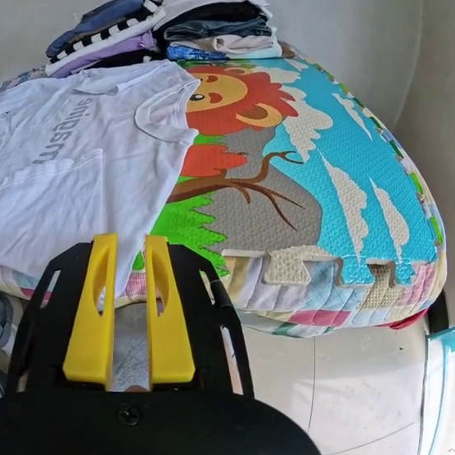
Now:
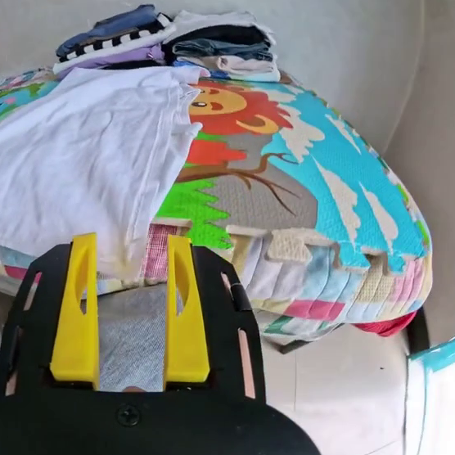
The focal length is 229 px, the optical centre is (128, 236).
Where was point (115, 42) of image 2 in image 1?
[104, 35]
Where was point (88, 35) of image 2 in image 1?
[75, 32]
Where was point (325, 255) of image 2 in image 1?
[329, 267]
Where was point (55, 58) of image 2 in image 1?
[46, 59]
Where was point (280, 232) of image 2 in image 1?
[278, 252]
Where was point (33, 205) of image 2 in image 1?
[37, 237]
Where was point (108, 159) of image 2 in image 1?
[103, 178]
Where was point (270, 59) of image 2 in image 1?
[269, 33]
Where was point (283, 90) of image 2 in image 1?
[286, 67]
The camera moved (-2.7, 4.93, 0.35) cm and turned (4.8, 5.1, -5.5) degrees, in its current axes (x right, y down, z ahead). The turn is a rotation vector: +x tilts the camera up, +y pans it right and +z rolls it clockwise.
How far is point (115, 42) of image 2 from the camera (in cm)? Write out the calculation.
In image 1: (104, 35)
Lens distortion: too large to triangulate
Depth by eye ~ 62.2 cm
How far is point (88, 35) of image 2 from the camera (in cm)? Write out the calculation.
In image 1: (75, 32)
Lens distortion: too large to triangulate
Depth by eye ~ 63.1 cm
